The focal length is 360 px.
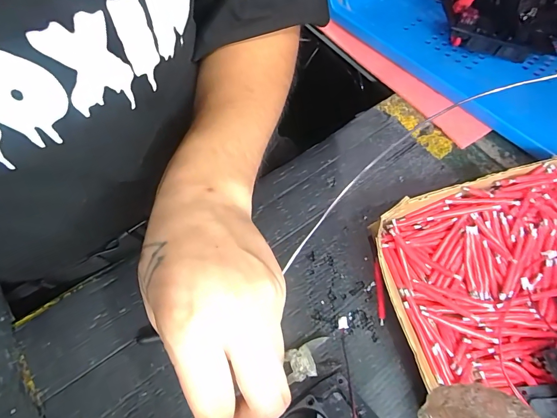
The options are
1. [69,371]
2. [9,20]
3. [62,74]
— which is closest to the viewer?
[9,20]

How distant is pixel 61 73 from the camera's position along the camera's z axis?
6.40 inches

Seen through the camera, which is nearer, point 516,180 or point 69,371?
point 69,371

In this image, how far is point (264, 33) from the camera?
28.7 cm

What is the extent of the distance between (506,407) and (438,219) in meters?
0.17

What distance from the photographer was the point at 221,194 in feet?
0.71

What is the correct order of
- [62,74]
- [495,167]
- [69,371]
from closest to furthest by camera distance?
[62,74], [69,371], [495,167]

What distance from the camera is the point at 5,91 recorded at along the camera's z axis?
15.9cm

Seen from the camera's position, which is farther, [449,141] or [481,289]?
[449,141]

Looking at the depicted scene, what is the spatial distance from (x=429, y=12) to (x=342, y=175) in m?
0.29

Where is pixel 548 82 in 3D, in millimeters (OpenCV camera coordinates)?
(320, -150, 429)

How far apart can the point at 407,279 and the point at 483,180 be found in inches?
4.69

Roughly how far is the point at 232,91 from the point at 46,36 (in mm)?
130

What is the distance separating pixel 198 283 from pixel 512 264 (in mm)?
255

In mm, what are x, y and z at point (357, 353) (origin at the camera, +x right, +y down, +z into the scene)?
(62, 114, 286)

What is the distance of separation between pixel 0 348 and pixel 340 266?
28.0 cm

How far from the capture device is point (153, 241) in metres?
0.20

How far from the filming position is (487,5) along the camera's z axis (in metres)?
0.43

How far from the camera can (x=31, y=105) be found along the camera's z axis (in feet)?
0.55

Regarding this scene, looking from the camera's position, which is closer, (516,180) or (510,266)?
(510,266)

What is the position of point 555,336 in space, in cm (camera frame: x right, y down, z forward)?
(21.1, 9.7, 27.5)

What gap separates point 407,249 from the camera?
0.30m

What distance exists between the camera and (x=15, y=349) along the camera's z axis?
28.2 cm
